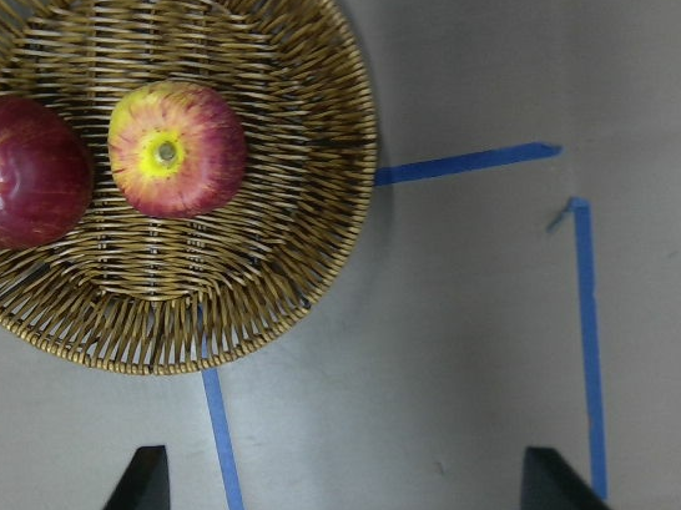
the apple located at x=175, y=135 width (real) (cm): 6.5
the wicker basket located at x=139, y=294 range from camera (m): 0.354
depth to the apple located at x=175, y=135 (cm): 27.0
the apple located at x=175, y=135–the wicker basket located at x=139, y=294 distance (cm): 12.1
